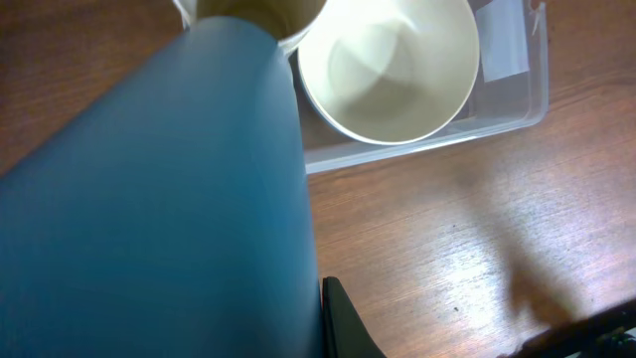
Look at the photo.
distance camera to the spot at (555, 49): 40.9 centimetres
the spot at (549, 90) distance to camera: 41.4 centimetres
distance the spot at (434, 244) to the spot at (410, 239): 3.4 centimetres
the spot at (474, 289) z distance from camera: 43.1 centimetres
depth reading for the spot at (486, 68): 38.5 centimetres
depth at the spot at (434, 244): 41.6 centimetres
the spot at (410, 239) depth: 41.1 centimetres
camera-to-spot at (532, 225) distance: 43.2 centimetres
